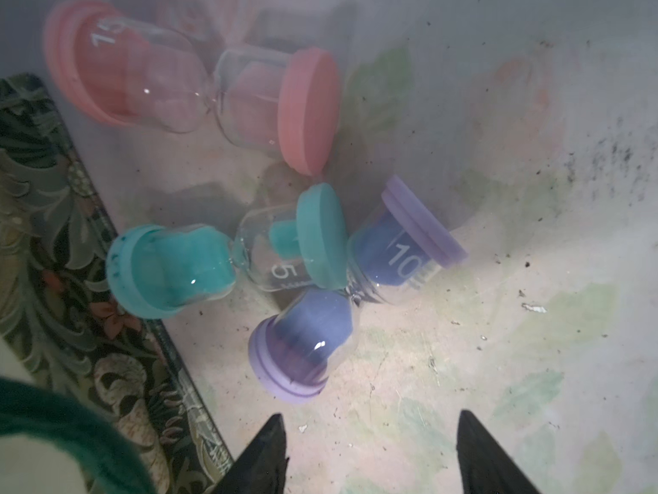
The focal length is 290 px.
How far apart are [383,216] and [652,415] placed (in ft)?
0.57

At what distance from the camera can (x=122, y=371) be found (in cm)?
18.1

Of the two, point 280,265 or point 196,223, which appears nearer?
point 280,265

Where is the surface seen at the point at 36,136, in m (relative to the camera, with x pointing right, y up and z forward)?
(-0.157, 0.056, 0.178)

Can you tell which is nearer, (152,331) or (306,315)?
(306,315)

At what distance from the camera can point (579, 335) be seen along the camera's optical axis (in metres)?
0.13

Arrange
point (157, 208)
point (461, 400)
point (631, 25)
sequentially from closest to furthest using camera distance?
point (631, 25) → point (461, 400) → point (157, 208)

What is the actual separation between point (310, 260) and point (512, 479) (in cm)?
8.7

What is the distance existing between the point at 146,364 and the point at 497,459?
0.672ft

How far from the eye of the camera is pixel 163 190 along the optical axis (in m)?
0.17

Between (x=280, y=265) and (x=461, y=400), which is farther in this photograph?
(x=461, y=400)

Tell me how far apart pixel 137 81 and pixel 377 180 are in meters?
0.11

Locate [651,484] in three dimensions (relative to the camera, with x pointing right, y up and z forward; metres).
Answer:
(0.178, -0.122, 0.134)

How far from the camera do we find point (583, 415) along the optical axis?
13.7cm

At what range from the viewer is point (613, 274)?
122 mm

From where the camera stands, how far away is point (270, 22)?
14.2cm

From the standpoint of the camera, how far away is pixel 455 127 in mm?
129

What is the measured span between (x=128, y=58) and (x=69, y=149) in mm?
84

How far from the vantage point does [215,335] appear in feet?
0.60

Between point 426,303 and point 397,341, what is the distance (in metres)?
0.03

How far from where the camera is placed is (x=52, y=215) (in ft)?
0.60

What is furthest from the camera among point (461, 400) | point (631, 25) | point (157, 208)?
point (157, 208)

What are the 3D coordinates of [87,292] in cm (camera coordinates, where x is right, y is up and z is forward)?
(-13.9, -2.5, 18.5)
